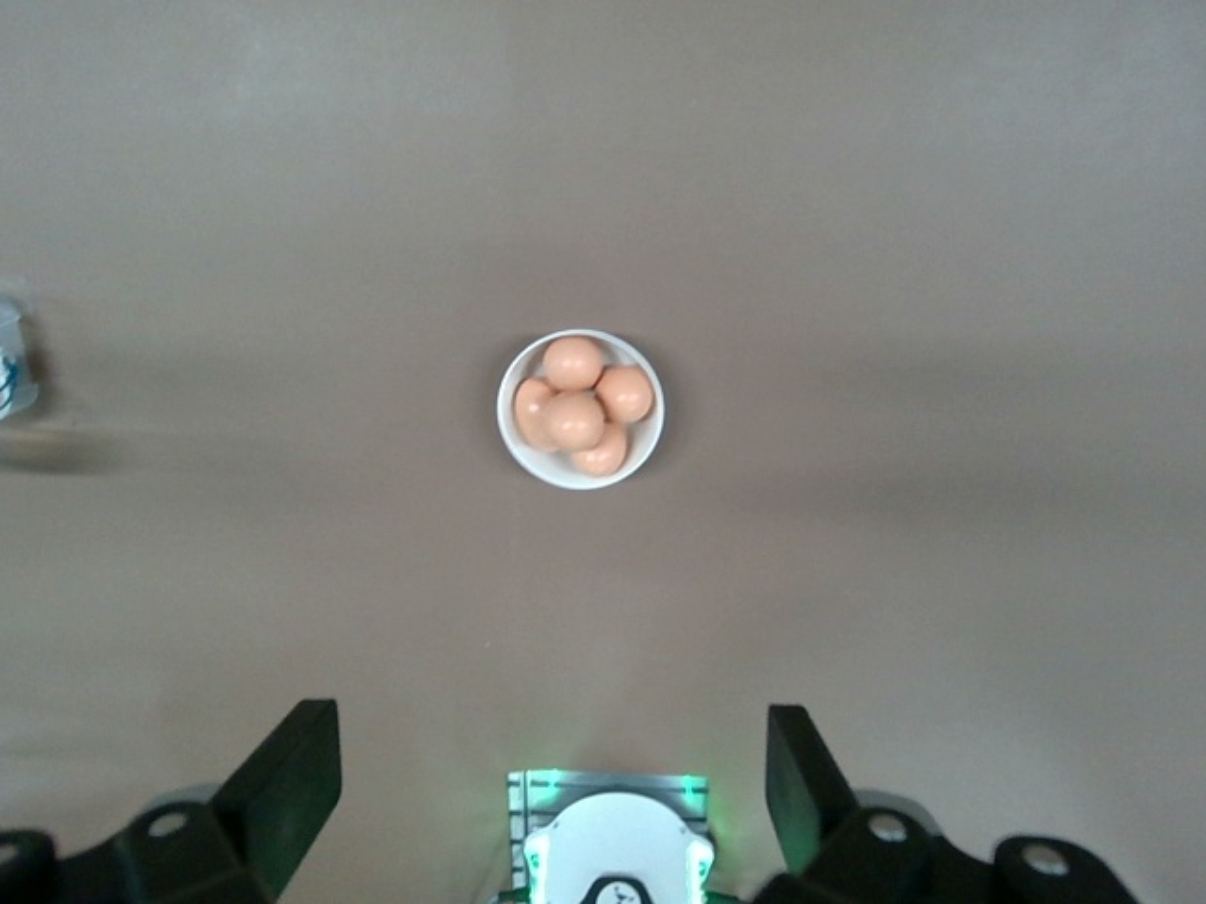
[request] in camera coordinates (x right, y down, z forward), what is the position of the small smooth orange-brown egg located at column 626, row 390? use centimeters.
[reply] 1.3, -4.5, 51.7
